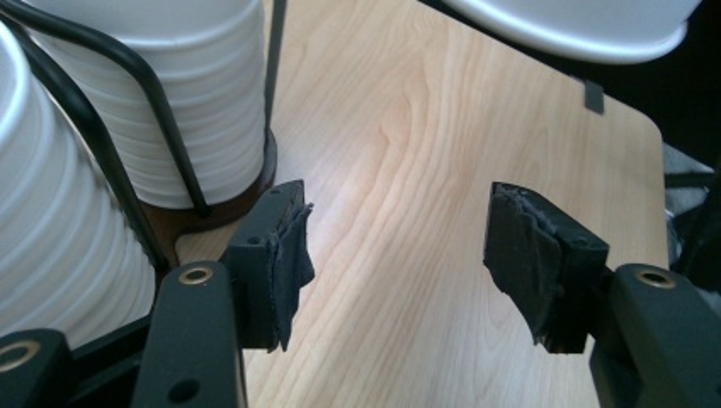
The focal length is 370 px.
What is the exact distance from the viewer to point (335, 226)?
243 millimetres

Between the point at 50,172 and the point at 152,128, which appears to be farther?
the point at 152,128

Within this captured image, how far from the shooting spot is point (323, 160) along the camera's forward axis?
0.268 m

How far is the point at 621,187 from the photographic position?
0.329 meters

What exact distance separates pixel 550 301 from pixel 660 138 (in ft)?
1.386

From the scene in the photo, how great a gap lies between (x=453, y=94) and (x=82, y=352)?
0.334 meters

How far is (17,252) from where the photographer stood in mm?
91

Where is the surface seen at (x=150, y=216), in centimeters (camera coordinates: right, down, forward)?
(-11.8, 0.7, 20.6)

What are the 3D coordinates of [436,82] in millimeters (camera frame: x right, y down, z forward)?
(70, -113, 343)

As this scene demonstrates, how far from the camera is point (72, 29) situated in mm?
110

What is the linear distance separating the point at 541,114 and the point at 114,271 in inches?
14.26

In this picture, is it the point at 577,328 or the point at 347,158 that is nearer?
the point at 577,328

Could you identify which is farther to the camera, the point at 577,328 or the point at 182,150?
the point at 182,150

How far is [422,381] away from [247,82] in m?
0.181

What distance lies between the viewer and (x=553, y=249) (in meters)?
0.076

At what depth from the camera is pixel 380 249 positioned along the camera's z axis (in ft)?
0.794

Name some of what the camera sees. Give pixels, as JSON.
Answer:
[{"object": "black wire holder", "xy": [160, 119]}]

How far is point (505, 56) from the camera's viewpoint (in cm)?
39.2
